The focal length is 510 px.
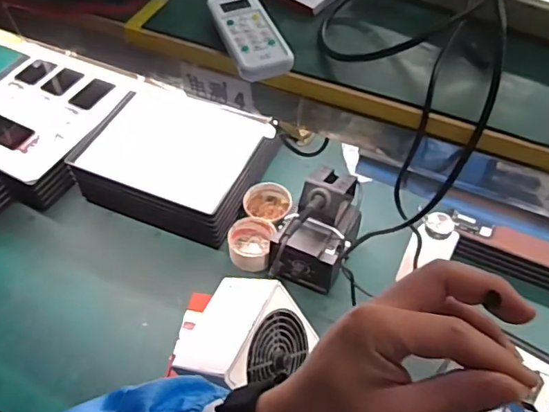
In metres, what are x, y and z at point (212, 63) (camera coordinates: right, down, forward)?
(-0.063, -0.143, 0.521)

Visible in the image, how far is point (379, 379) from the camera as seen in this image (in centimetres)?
24.1

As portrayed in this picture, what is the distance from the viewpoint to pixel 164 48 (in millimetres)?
524

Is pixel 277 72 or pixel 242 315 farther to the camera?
pixel 242 315

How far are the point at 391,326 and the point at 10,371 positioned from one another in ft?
2.488

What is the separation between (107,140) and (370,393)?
850mm

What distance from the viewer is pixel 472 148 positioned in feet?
1.403

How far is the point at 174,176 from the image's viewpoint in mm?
931

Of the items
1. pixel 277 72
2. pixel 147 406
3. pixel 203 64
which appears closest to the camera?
pixel 147 406

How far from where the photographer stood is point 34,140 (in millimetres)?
1014

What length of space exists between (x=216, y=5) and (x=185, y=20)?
5.4 cm

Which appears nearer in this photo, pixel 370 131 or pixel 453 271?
pixel 453 271

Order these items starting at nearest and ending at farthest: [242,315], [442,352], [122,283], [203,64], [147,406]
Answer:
1. [442,352]
2. [147,406]
3. [203,64]
4. [242,315]
5. [122,283]

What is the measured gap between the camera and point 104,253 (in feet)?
3.022

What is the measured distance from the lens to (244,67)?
1.475ft

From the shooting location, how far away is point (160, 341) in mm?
805

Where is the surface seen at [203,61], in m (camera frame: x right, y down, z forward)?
(-0.073, -0.145, 0.522)

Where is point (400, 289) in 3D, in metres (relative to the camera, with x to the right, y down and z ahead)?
(0.067, 0.045, 0.272)

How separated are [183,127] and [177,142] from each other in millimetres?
40

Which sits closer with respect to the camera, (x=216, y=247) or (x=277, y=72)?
(x=277, y=72)

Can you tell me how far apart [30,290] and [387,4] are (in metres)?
0.729

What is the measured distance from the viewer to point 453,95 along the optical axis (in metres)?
0.520

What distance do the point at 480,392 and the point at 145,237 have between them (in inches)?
30.89
